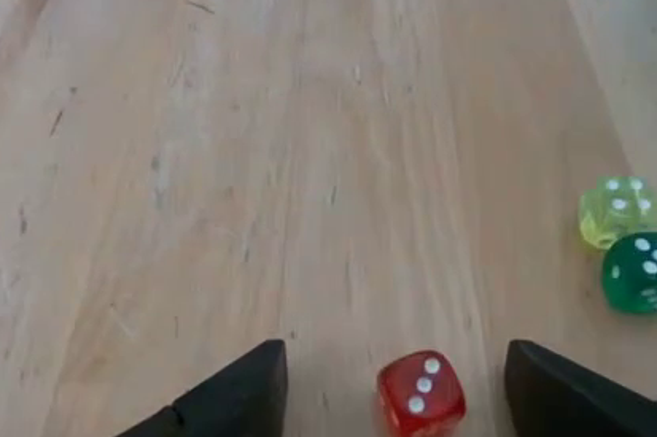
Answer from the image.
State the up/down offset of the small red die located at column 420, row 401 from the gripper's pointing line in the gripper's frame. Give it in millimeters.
2mm down relative to the gripper axis.
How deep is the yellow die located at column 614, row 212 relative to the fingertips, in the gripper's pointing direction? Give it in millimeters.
25mm from the fingertips.
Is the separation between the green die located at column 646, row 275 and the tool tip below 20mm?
No.
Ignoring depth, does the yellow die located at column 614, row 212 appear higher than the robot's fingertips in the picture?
Yes.
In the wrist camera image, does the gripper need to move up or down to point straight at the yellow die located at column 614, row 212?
In the picture, up.
